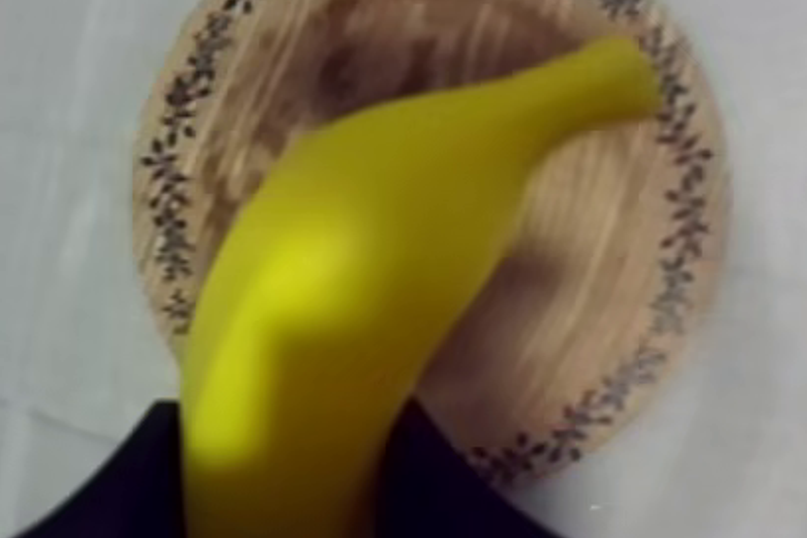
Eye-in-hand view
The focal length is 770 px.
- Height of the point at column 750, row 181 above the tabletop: 0.0 cm
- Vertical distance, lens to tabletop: 38.4 cm
